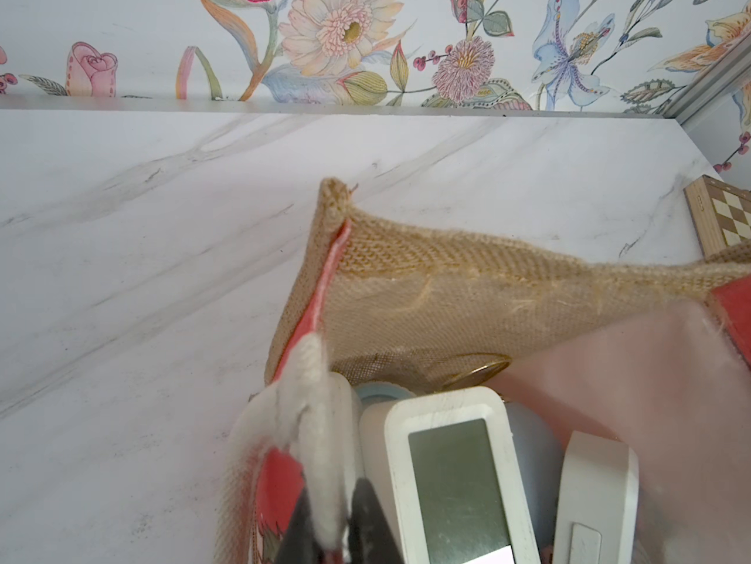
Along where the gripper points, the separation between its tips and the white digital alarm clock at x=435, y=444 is 2.9 inches.
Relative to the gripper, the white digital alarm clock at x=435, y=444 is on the right.
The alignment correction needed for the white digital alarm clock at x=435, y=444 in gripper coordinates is 1.8 inches to the right and 2.5 inches down.
